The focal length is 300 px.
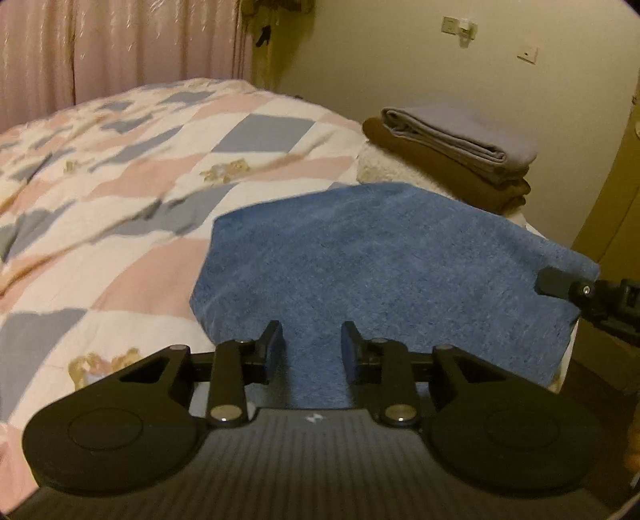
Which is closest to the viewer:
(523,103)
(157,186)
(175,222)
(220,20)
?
(175,222)

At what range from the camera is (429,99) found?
1.269 metres

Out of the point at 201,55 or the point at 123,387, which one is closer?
the point at 123,387

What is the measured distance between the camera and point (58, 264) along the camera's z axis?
0.827 feet

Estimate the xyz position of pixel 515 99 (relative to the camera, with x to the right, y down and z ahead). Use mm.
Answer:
(880, -686, 954)

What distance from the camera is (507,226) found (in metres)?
0.187

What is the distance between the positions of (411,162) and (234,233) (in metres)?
0.306

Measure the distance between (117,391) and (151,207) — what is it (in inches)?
14.62

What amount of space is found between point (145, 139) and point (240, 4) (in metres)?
1.492

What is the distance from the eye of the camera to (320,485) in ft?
0.140

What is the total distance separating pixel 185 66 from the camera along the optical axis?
144.4 centimetres

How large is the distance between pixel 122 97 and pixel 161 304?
1085mm

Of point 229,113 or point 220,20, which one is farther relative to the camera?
point 220,20

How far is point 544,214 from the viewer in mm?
1057

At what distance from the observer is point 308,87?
181.0cm

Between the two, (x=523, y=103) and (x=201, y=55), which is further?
(x=201, y=55)

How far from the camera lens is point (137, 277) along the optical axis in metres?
0.242

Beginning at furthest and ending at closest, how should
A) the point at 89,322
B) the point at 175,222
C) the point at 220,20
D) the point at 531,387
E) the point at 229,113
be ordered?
the point at 220,20
the point at 229,113
the point at 175,222
the point at 89,322
the point at 531,387

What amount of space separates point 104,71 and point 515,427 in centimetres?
191.3

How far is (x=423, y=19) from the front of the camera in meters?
1.062

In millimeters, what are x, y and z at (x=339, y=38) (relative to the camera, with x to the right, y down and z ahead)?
(150, -1317, 1462)

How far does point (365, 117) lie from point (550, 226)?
116.8 cm

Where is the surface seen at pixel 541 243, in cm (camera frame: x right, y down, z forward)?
(16.5, -0.9, 17.1)
